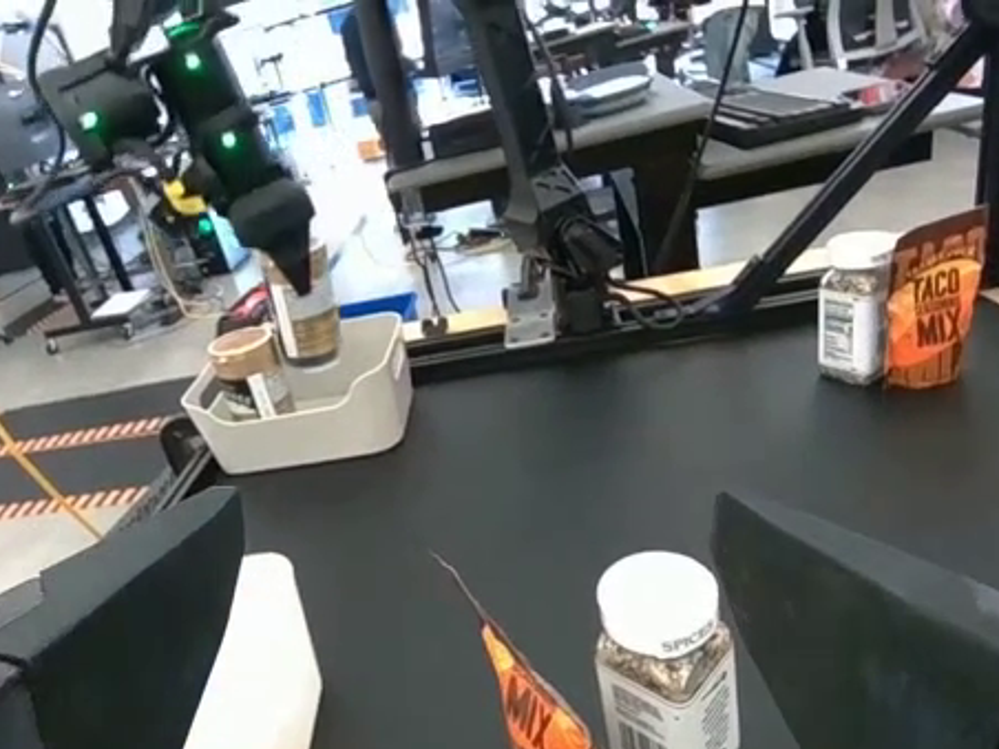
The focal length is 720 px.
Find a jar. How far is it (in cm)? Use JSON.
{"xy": [664, 641], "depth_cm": 25.8}
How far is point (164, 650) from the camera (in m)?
0.080
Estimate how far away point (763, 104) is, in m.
1.064
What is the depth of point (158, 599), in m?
0.078
